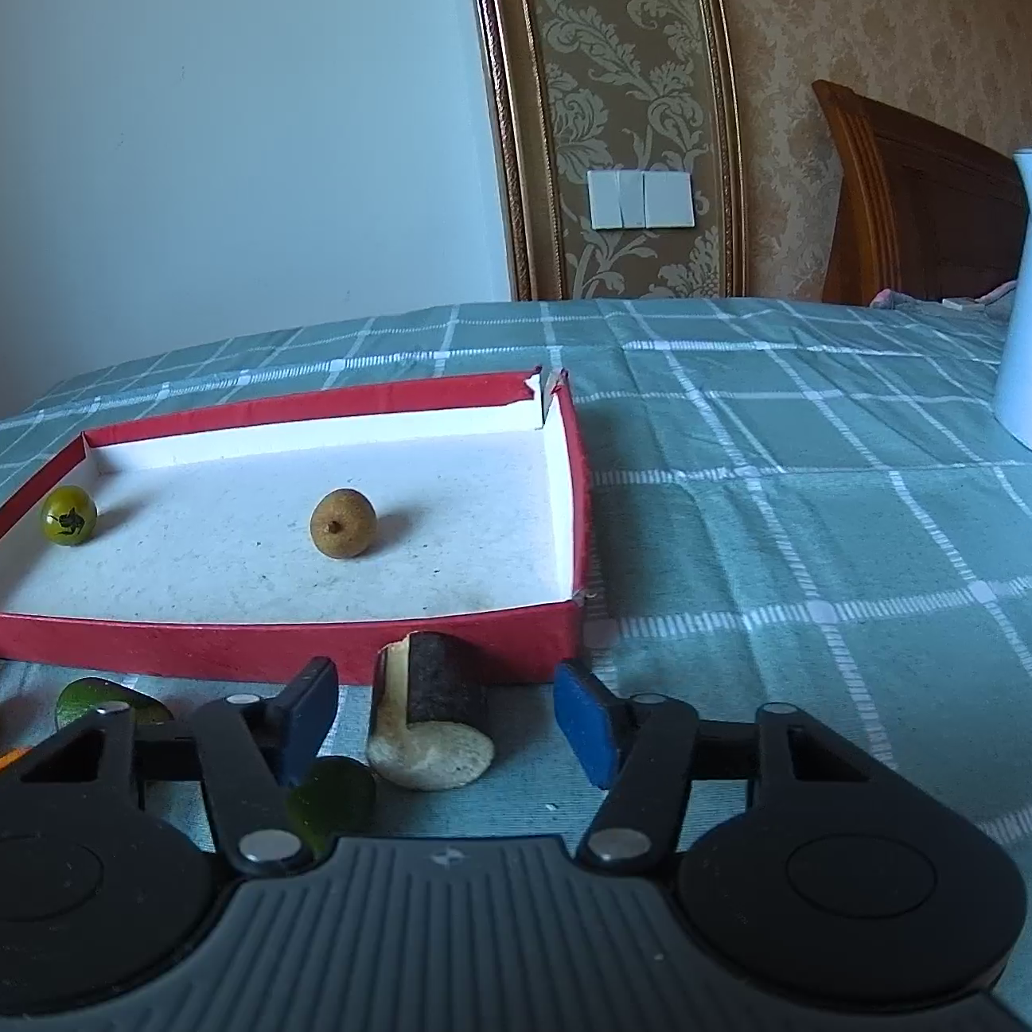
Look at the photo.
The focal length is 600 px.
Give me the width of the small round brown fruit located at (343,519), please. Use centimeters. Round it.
Approximately 3 centimeters
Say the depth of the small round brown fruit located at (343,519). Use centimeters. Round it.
Approximately 24 centimeters
